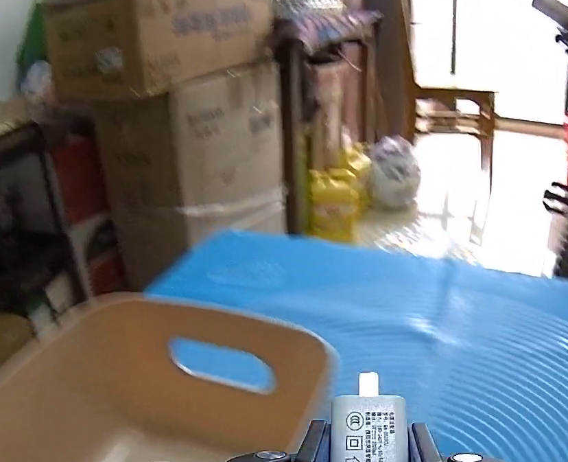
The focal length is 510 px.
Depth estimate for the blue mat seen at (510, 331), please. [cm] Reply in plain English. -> 46.3 cm, roughly.
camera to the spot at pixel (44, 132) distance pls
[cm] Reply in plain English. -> Around 105.1 cm.
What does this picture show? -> A gripper holds a small grey adapter near a tan bin on a blue surface, with stacked cardboard boxes, yellow containers and a wooden chair in the room behind.
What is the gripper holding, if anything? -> A small silver-grey power adapter.
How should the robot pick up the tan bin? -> Grip it by the rim or the cut-out handle and lift it slowly, keeping it level.
